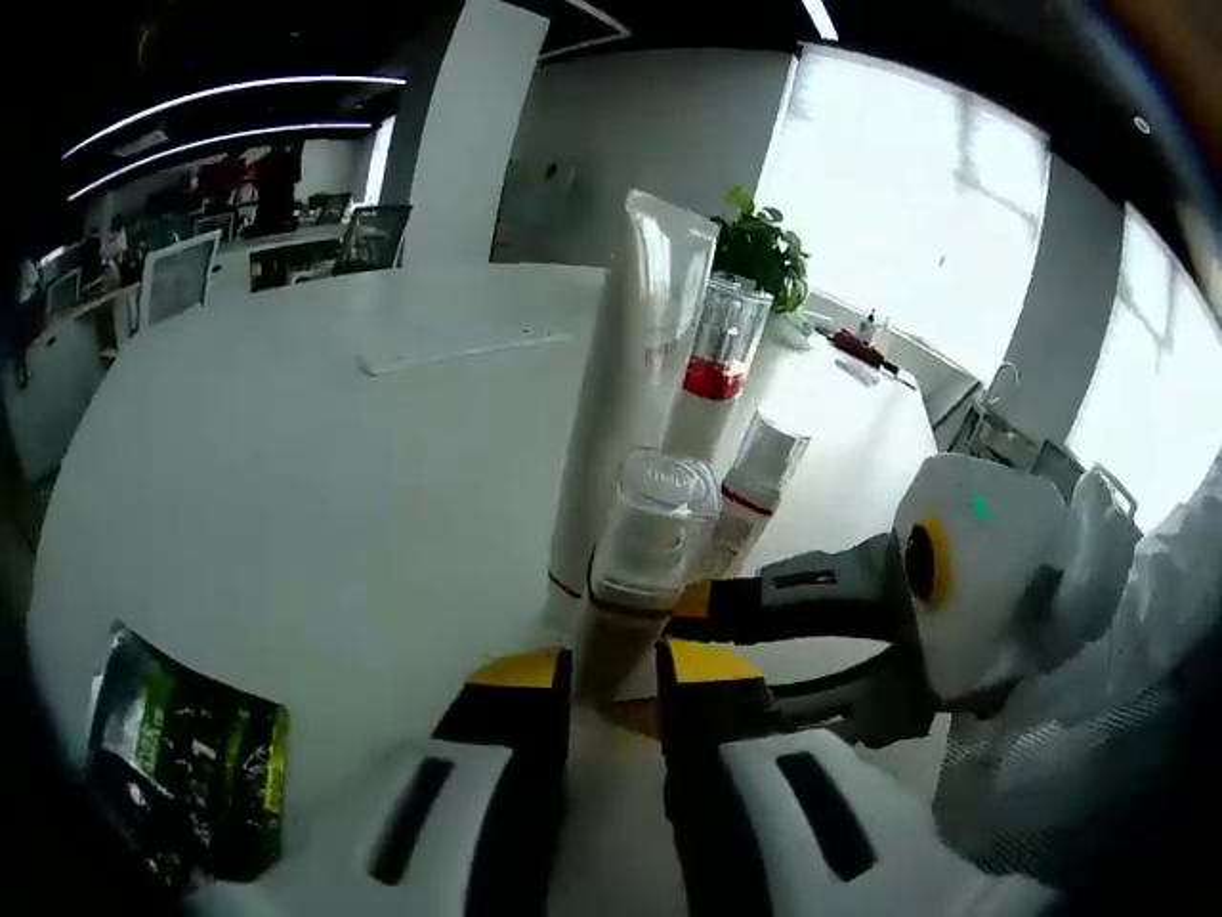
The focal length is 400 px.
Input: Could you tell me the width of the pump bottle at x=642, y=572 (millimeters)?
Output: The pump bottle at x=642, y=572: about 30 millimeters.
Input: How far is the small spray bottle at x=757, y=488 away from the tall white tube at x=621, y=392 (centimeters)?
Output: Roughly 8.4 centimeters in a straight line.
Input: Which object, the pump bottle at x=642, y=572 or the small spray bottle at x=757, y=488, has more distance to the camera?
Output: The small spray bottle is the more distant one.
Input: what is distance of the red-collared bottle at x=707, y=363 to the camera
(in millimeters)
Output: Depth: 166 millimeters.
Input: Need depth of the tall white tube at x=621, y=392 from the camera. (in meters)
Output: Somewhere near 0.117 meters.
